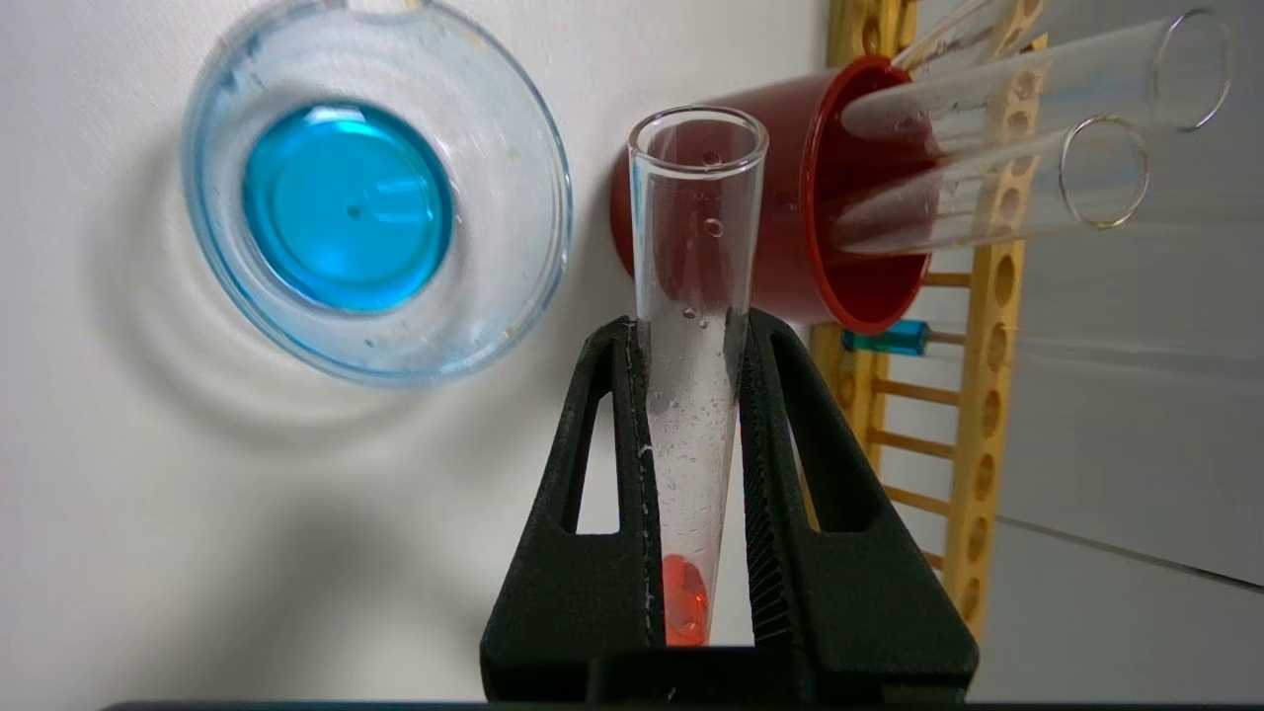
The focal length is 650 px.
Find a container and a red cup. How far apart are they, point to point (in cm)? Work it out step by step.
Container: pixel (375, 187), depth ≈ 17.8 cm
Red cup: pixel (791, 238), depth ≈ 17.5 cm
Difference in the image plane ≈ 11.5 cm
Depth difference = 17.8 - 17.5 = 0.3 cm
Total distance = sqrt(difference in the image plane^2 + depth difference^2) = sqrt(11.5^2 + 0.3^2) = 11.5 cm
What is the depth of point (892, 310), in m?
0.21
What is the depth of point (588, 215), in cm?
23.1
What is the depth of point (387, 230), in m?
0.18
